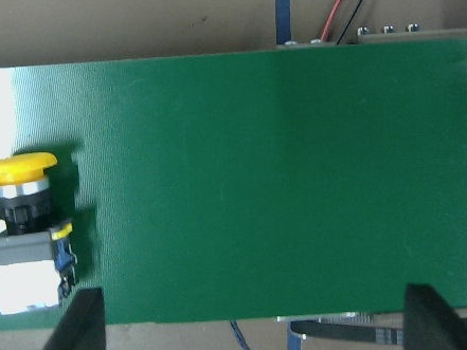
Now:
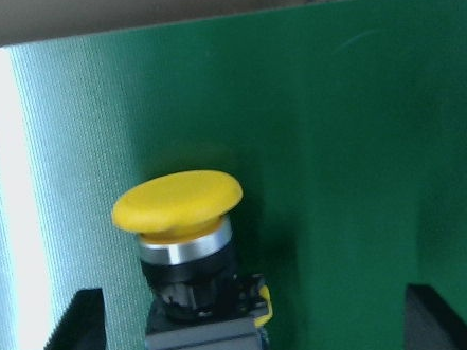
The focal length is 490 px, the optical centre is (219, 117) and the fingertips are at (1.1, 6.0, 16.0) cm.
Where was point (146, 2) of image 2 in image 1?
[171, 42]
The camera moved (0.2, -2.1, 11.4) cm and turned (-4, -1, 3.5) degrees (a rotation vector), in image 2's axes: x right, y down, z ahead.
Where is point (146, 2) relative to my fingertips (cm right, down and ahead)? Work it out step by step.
Match in image 1: (171, 42)
Lens distortion: small
Without the rotation = (171, 42) rotated by (4, 1, -3.5) degrees = (173, 10)
Parallax in x = 173 - 146 = 27 px
Pixels from centre = 173 - 219 = -46 px
Depth = (focal length * move right - pixels from centre * move ahead) / parallax = (490 * 0.2 - (-46) * 11.4) / 27 = (98 - (-524.4)) / 27 = 622.4 / 27 = 23.1 cm
Right of the camera = (x - centre x) * depth / focal length = (146 - 219) * 23.1 / 490 = -3.4 cm
Down from the camera = (y - centre y) * depth / focal length = (2 - 117) * 23.1 / 490 = -5.4 cm
Offset = (right, down, depth) - fingertips = (-3.4, -5.4, 23.1) - (1.1, 6.0, 16.0) = (-4.5, -11.4, 7.1) cm
Would closing now pinch that exact spot? no
